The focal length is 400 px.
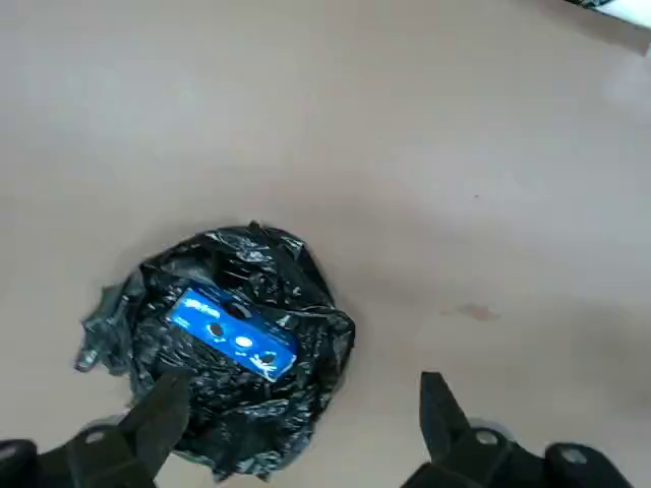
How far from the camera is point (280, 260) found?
0.507m

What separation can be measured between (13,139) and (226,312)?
352 mm

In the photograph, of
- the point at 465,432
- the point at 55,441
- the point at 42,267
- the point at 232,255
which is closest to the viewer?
the point at 465,432

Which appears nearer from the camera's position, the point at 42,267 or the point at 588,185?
the point at 42,267

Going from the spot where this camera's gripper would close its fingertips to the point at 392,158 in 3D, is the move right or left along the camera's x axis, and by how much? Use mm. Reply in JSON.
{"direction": "right", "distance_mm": 103}

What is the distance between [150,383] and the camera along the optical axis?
0.575 metres

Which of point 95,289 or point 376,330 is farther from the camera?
point 376,330

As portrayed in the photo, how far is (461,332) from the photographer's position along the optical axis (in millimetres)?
657

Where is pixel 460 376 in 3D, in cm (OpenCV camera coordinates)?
(22.9, 21.9, 67.6)

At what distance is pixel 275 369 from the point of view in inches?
22.08

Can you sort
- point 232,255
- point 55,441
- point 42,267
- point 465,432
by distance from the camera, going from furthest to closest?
point 55,441 → point 42,267 → point 232,255 → point 465,432

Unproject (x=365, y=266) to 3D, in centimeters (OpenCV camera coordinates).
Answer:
(5.9, 2.6, 60.8)

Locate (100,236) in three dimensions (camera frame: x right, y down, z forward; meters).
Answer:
(-0.315, -0.018, 0.544)

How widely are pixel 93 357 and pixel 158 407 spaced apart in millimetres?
548

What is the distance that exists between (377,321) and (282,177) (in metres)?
0.271

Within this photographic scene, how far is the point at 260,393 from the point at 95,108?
18.44 inches

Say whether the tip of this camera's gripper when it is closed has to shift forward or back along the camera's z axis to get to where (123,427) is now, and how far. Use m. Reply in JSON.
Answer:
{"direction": "back", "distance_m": 0.048}

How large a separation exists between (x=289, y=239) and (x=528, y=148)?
1.278ft

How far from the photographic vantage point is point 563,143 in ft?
1.990

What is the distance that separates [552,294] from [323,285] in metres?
0.396

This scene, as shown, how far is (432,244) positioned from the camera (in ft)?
2.018

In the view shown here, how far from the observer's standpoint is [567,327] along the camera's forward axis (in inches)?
27.00

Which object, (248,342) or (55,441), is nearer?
(248,342)

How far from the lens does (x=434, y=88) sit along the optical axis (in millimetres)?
561

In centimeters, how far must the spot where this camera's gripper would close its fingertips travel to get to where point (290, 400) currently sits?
49.4

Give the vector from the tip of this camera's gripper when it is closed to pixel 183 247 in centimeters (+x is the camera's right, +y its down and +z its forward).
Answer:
(-17.7, -5.3, 35.2)

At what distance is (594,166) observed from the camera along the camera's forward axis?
2.045ft
